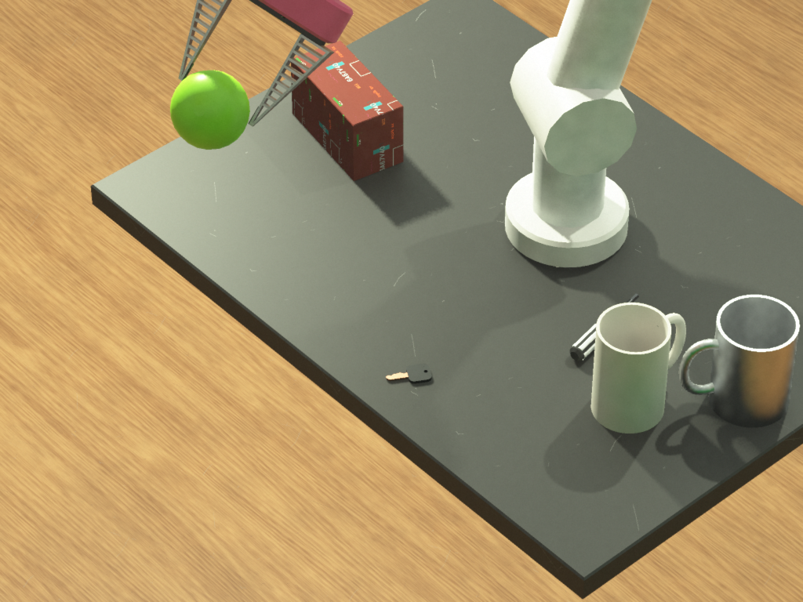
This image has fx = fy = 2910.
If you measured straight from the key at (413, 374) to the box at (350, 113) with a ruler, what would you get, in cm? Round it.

33

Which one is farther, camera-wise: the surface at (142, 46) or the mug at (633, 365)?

surface at (142, 46)

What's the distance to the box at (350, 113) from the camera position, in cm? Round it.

307

